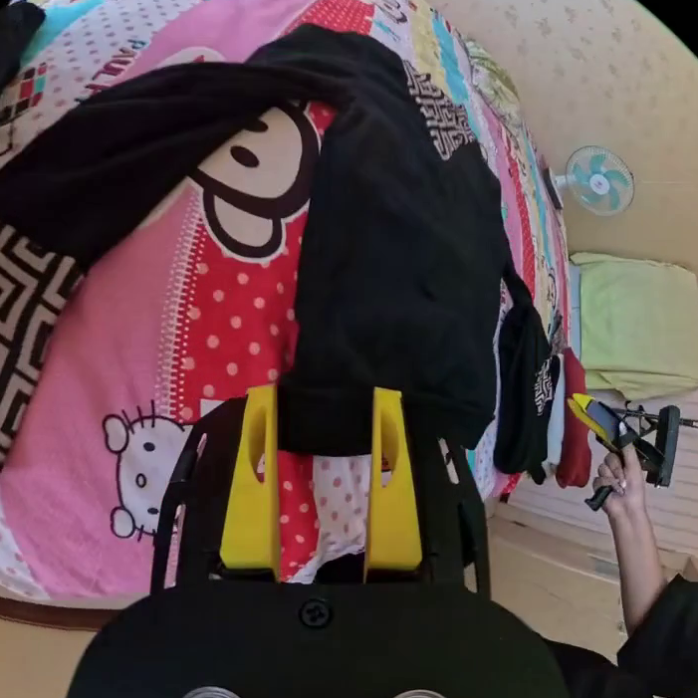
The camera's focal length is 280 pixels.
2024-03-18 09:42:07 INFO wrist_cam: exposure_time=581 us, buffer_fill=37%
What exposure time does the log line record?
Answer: 581 us
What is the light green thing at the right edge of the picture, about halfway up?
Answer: It is a piece of light green fabric, draped or folded with its edge hanging down.
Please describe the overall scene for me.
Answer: A gripper is working with clothes laid out on a bed that has a colourful cartoon-print cover. More clothes lie along the far side of the bed, and a person's hand on the right holds a second gripper. The room has pale walls.
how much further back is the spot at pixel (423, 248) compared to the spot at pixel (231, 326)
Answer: 10.9 centimeters
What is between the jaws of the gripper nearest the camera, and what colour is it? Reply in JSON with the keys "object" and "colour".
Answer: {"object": "bottom edge of a long-sleeved top", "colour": "black"}
